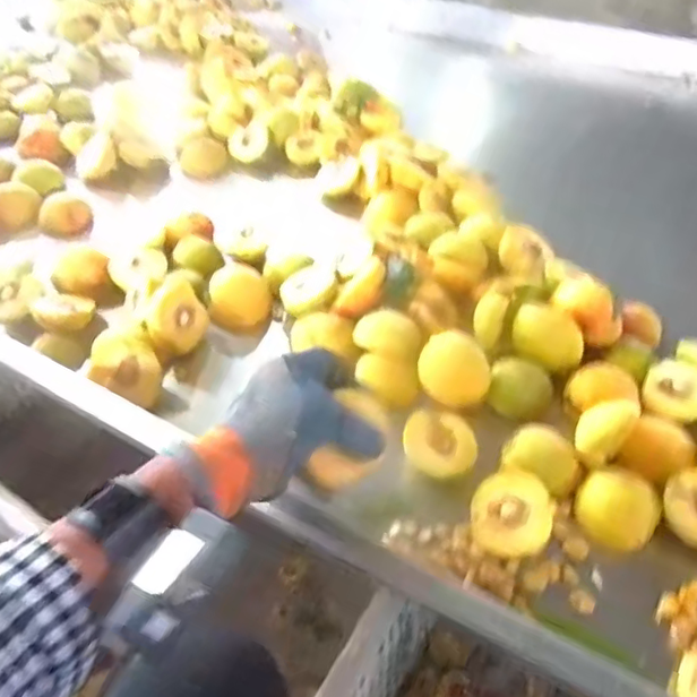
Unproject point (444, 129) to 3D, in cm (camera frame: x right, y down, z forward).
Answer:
(17.4, -39.9, 120.6)

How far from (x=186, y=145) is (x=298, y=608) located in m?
0.625

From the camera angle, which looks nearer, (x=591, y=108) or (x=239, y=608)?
(x=239, y=608)

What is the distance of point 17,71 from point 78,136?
27.2 cm

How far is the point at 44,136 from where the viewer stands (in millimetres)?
920

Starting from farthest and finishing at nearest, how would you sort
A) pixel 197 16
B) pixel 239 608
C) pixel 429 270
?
pixel 197 16 > pixel 239 608 > pixel 429 270

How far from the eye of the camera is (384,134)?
897mm

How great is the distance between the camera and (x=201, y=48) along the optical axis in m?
1.129

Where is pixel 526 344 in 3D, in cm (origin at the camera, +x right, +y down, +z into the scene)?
(15.3, -0.3, 56.9)

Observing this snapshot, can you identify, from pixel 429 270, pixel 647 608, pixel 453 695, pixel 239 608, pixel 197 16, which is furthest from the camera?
pixel 197 16

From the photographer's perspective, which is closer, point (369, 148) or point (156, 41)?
point (369, 148)

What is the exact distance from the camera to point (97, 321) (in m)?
0.669

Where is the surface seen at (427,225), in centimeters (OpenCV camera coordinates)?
(9.0, -14.0, 75.3)

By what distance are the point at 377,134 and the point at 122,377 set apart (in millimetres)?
503

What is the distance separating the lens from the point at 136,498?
34.4cm

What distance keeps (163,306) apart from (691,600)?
476mm

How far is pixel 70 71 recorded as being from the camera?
108.5 centimetres

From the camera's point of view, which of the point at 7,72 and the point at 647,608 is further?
the point at 7,72

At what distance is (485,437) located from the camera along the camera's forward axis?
22.15 inches

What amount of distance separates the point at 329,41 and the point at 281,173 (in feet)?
1.857

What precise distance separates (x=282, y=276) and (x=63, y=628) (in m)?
0.422

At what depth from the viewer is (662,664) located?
1.390 ft

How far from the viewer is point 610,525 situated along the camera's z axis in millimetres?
478
